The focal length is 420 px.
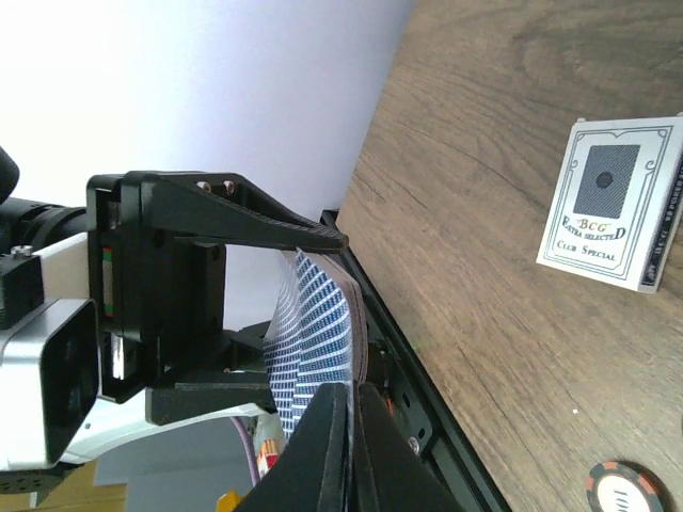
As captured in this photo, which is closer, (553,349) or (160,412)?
(160,412)

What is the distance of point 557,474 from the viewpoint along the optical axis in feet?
0.849

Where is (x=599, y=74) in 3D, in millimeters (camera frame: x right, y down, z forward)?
(166, -116, 264)

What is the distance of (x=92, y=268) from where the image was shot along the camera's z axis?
0.171 metres

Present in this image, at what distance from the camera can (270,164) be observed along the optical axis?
0.607 meters

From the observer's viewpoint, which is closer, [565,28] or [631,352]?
[631,352]

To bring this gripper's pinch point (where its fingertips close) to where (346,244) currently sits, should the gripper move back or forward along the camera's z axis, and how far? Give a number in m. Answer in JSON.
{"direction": "forward", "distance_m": 0.079}

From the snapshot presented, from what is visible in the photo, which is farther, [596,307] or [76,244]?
[596,307]

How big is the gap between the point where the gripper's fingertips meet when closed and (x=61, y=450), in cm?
9.4

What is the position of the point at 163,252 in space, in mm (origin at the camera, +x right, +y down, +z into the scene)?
(-74, -2, 176)

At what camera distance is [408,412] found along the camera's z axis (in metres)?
0.393

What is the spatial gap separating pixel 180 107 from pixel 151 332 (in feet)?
1.430

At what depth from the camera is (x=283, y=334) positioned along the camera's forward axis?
176 millimetres

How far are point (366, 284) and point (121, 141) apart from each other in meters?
0.364

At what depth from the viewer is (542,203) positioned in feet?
0.961

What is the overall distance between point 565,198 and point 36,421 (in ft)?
0.904

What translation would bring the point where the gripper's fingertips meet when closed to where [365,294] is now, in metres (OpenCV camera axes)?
(0.030, 0.013, 0.413)

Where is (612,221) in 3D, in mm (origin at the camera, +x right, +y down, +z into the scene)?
(149, -19, 226)

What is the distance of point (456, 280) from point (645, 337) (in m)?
0.158

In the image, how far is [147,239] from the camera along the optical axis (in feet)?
0.544

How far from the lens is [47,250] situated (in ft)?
0.490

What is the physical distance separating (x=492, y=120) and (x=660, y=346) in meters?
0.212

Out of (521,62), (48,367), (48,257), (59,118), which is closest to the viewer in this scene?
(48,367)

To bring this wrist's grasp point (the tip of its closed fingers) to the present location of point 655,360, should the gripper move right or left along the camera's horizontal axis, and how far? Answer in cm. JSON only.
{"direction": "right", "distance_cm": 16.5}

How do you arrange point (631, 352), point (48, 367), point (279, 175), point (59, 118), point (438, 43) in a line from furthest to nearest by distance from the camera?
point (279, 175)
point (59, 118)
point (438, 43)
point (631, 352)
point (48, 367)

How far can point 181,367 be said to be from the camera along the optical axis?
0.191 m

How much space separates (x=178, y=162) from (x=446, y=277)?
0.398 m
